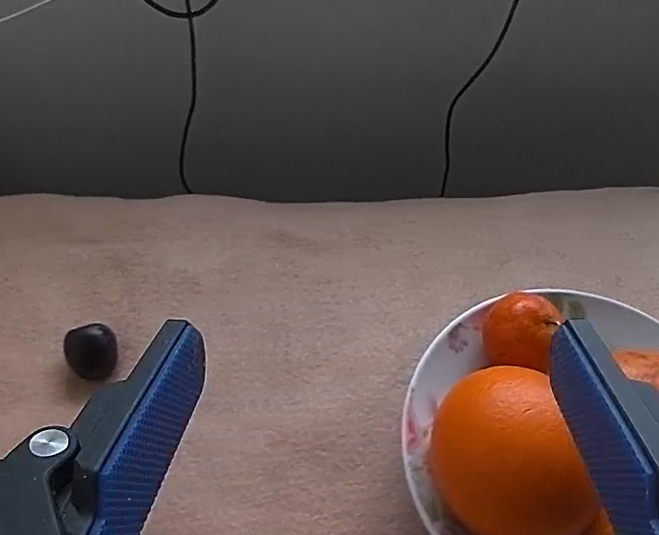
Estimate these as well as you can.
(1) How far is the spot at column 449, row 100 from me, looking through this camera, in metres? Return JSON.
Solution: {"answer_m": 0.475}
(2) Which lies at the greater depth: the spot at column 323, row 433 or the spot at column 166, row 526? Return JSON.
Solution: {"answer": "spot at column 323, row 433"}
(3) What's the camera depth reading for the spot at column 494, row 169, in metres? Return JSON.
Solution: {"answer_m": 0.542}
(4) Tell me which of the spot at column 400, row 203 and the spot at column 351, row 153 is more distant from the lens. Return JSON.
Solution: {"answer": "spot at column 351, row 153"}
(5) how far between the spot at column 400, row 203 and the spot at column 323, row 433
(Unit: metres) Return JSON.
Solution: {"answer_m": 0.180}
